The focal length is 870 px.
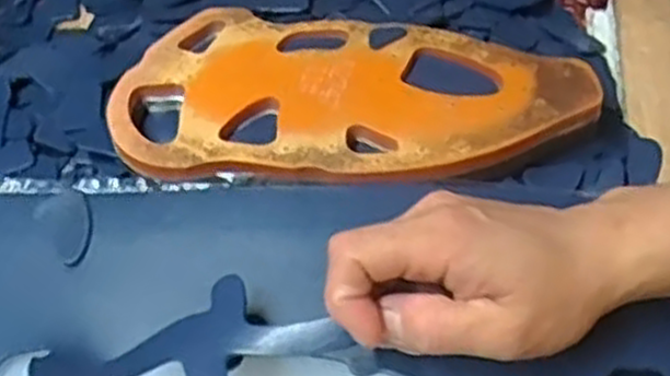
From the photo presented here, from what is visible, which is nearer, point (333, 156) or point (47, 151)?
point (333, 156)

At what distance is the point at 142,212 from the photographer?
1.335 feet

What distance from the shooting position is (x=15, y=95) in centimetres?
50.0

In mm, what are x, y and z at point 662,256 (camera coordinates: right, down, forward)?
(119, 25, 315)

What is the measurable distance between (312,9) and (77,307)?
23.6 centimetres

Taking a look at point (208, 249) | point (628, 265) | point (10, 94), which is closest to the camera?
point (628, 265)

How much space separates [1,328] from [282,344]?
0.425 feet

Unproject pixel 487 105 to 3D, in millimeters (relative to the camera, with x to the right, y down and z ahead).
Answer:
(74, -40, 420)

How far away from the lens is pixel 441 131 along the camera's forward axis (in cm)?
41.1

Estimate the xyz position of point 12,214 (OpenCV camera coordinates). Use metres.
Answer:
(-0.150, 0.012, 0.408)

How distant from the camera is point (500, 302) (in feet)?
0.989

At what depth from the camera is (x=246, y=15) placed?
47.3 centimetres

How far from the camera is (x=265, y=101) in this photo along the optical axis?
43.3 centimetres

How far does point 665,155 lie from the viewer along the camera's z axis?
17.48 inches

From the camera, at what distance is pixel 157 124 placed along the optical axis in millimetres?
454

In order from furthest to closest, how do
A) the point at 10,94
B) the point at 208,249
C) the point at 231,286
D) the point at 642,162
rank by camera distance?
1. the point at 10,94
2. the point at 642,162
3. the point at 208,249
4. the point at 231,286

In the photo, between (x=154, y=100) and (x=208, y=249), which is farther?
(x=154, y=100)

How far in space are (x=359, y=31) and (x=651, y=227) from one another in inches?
7.92

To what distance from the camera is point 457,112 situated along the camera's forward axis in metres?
0.418

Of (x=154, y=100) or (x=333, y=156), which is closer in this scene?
(x=333, y=156)

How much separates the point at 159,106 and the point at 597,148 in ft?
0.736

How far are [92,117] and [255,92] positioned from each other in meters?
0.092

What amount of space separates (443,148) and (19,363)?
0.671ft
